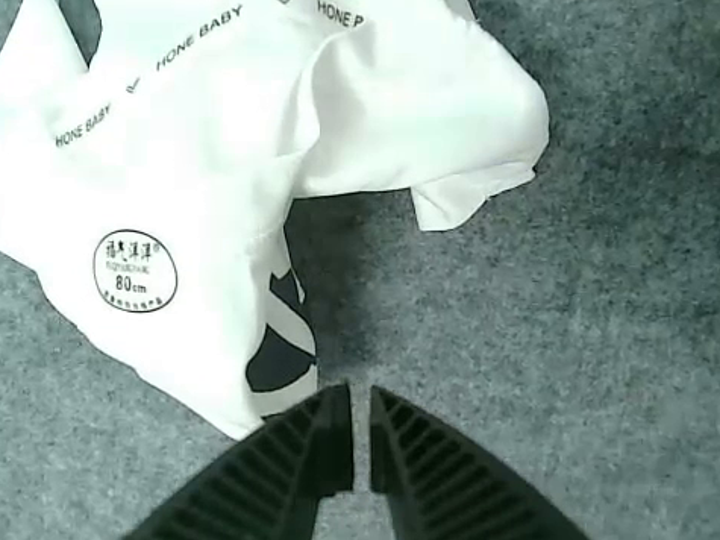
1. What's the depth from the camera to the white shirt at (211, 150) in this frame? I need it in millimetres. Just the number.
175
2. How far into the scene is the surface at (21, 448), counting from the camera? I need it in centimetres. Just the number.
27.3
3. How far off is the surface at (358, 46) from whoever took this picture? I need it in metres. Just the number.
0.183
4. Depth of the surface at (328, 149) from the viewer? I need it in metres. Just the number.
0.186
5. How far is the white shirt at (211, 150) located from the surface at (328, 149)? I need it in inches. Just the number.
1.2
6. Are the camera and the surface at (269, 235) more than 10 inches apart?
No
